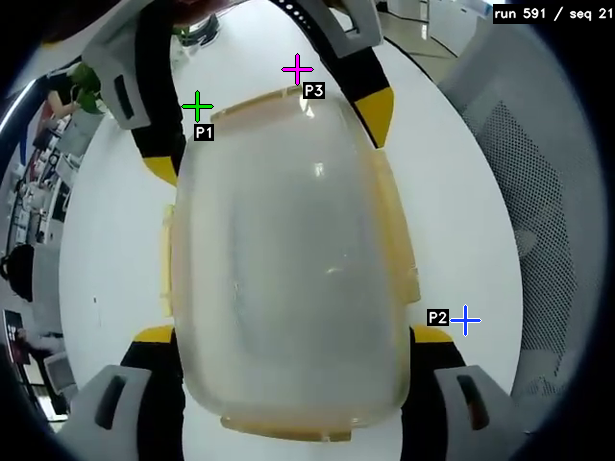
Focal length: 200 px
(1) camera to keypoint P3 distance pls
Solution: Measured from the camera, keypoint P3 is 0.216 m away.
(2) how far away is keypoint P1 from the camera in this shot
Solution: The depth of keypoint P1 is 0.246 m.
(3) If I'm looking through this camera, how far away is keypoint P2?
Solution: Keypoint P2 has a depth from the camera of 0.110 m.
